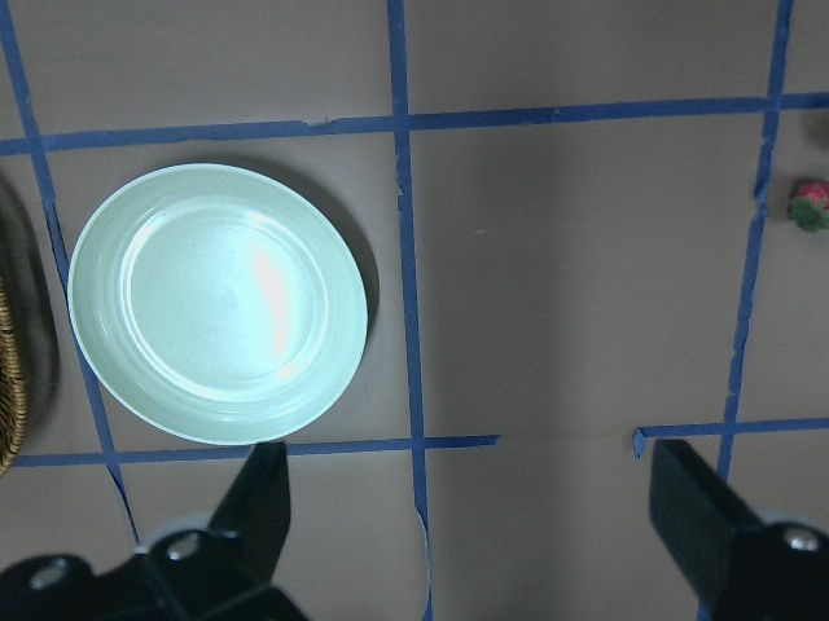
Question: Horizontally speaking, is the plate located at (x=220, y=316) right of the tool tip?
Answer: No

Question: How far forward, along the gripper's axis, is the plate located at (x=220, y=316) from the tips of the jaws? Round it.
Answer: 0.26 m

